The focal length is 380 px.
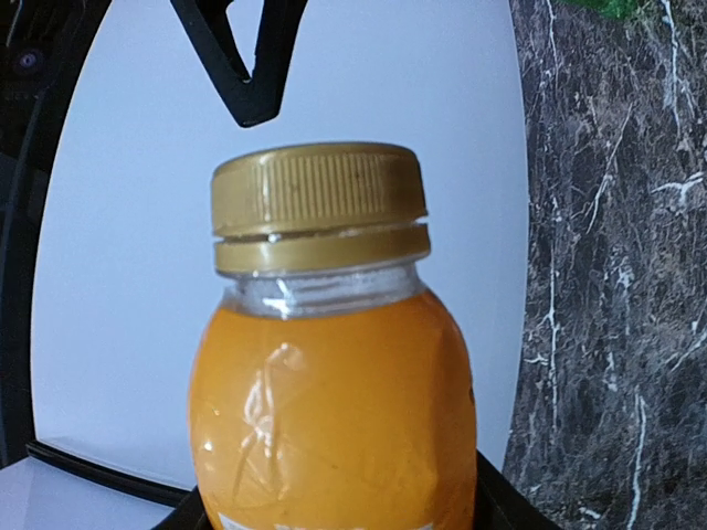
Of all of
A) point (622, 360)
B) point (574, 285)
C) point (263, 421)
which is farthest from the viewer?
point (574, 285)

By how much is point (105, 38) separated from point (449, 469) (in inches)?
39.23

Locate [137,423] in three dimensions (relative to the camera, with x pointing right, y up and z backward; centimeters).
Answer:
(-37.7, -28.6, -57.9)

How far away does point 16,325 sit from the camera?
0.627 metres

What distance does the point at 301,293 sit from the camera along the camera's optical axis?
0.062 m

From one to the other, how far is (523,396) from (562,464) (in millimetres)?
155

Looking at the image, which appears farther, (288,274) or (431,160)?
(431,160)

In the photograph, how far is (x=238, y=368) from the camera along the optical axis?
0.060m

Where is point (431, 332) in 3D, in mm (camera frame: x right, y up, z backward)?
(16, -12, -66)

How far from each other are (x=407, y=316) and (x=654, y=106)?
402mm

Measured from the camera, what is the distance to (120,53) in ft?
2.103

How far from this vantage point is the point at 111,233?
60.7 centimetres

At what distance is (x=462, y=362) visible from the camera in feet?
0.228

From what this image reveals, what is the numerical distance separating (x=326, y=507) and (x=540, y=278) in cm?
55.7

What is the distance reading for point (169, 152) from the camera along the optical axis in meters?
0.621

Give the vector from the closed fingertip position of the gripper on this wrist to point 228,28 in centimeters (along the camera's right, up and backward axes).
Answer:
(-4.5, 14.1, -2.2)

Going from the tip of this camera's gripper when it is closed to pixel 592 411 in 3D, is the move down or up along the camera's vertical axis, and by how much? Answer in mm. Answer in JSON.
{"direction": "down", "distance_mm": 111}

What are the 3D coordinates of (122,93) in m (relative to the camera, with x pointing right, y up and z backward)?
(-0.458, 0.356, -0.632)

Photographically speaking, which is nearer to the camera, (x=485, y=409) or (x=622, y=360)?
(x=622, y=360)

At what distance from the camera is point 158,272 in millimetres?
603

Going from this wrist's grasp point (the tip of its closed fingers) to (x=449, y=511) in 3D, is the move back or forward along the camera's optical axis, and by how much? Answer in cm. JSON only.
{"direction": "back", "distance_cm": 3.3}

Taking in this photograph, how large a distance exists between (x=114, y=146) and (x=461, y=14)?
2.480 ft

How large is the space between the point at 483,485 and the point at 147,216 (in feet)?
2.206

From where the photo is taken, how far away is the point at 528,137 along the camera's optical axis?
0.579 meters

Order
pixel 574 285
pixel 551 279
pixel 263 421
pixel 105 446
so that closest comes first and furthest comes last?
pixel 263 421 < pixel 574 285 < pixel 551 279 < pixel 105 446

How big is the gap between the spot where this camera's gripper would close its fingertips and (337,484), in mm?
44

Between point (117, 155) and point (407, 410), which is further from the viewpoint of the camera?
point (117, 155)
